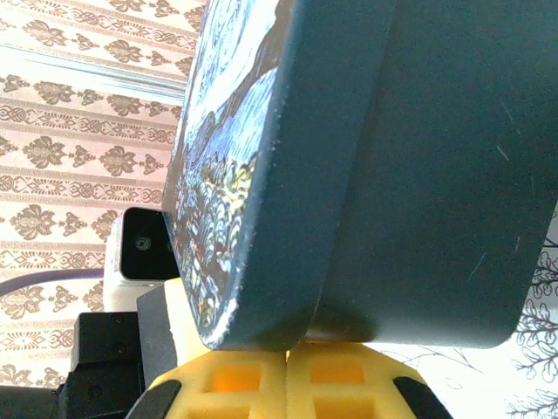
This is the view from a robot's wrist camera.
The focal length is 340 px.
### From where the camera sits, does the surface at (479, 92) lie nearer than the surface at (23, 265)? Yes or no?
yes

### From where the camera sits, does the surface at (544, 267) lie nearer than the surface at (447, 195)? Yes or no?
no

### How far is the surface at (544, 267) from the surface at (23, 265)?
76.3cm

